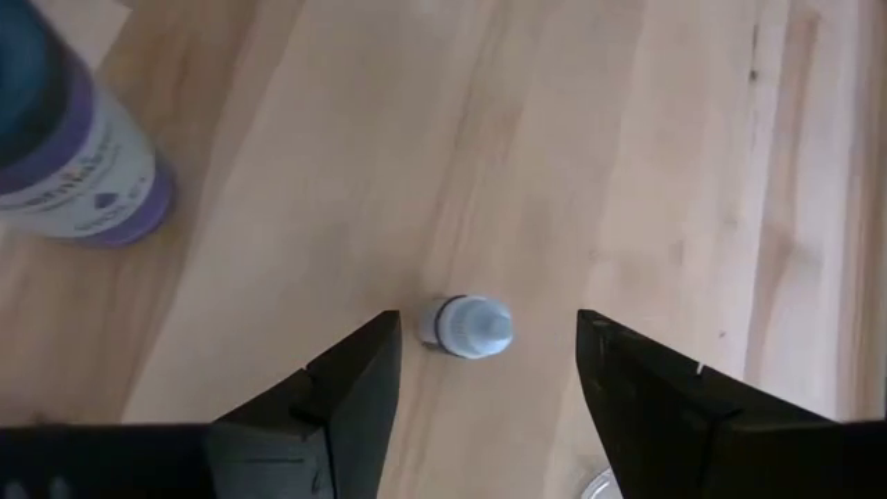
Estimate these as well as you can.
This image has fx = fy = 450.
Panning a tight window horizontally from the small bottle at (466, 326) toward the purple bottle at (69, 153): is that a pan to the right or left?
left
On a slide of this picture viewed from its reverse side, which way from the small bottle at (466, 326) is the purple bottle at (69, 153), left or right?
right
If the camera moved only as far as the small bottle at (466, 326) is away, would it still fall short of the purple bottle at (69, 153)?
no
